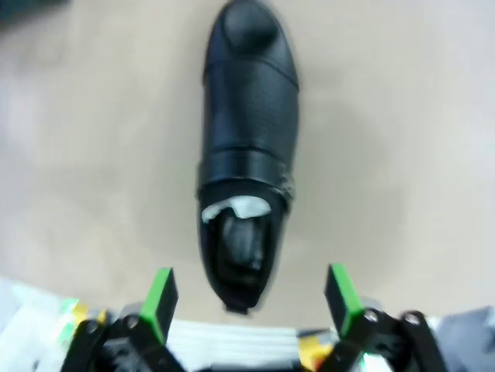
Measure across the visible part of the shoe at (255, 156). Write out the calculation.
Real size ≈ 7.3 cm
Opposite edges: (202, 154), (292, 159)
Apparent size = √((292 - 202)² + (159 - 154)²) = 90 px
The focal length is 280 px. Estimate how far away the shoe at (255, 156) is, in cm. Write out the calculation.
Depth = focal length · real size / apparent size = 280 · 7.3 / 90 = 22.7 cm
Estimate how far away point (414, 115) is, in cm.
25.7
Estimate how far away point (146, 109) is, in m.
0.26
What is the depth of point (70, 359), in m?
0.07
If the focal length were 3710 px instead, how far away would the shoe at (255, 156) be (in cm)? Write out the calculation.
Depth = focal length · real size / apparent size = 3710 · 7.3 / 90 = 300.9 cm
